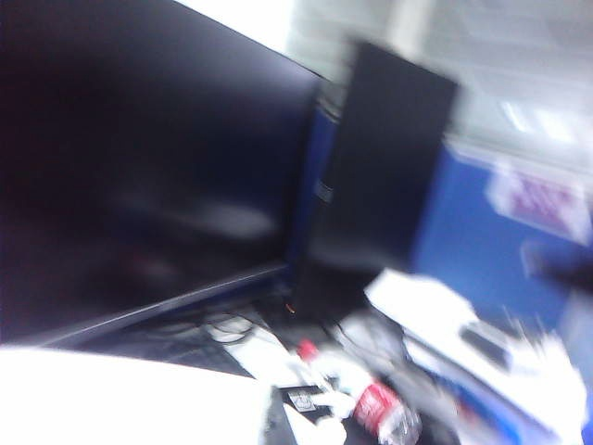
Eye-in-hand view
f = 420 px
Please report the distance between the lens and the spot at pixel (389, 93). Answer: 30 in
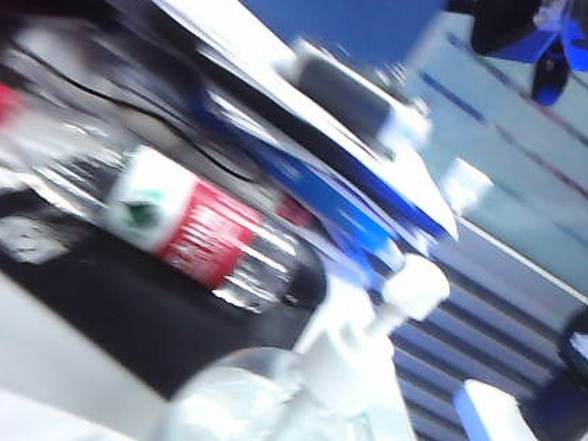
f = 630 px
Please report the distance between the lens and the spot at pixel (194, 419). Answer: 9 in
